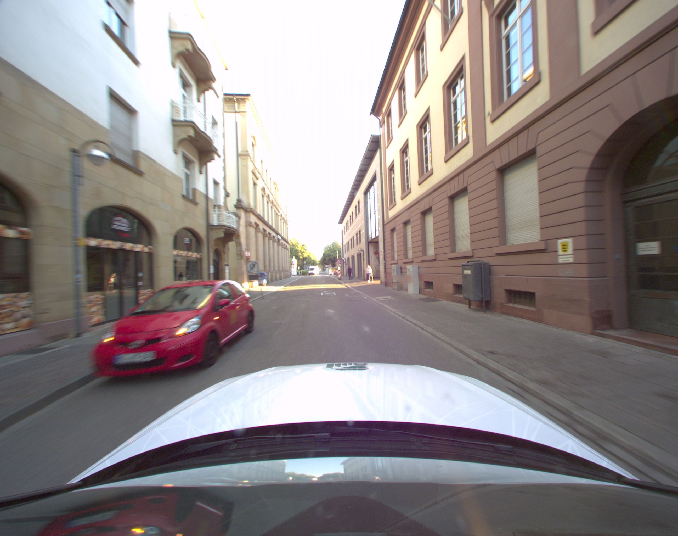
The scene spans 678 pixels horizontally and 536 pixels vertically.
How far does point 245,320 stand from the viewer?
633 cm

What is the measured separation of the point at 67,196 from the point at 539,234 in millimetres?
11514

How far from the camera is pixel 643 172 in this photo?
5232 mm

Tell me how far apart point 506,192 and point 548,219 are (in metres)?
1.82

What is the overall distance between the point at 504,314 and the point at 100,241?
1173 cm

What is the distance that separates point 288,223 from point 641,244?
54.6 metres

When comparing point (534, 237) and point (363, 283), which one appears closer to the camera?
point (534, 237)

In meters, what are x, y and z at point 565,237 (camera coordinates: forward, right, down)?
(5.23, 4.58, -0.59)

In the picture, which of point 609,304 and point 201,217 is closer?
point 609,304

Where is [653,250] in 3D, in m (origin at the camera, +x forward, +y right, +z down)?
(5.22, 6.36, -0.33)

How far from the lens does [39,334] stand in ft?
18.4

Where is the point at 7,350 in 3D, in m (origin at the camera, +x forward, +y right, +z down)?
(4.99, -6.61, 1.64)

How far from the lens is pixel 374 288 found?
18.0 metres

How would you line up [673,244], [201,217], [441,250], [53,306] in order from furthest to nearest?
[201,217]
[441,250]
[53,306]
[673,244]

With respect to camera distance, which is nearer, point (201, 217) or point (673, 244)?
point (673, 244)

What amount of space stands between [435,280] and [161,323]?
9.91 meters

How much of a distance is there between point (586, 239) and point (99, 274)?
1390 cm

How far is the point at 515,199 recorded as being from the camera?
6.80 meters

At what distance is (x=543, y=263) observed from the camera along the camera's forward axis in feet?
18.9

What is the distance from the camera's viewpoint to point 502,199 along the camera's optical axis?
7203 millimetres

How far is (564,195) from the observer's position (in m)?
5.23

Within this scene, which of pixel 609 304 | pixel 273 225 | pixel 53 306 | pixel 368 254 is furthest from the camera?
pixel 273 225

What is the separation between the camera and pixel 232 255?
23219 mm
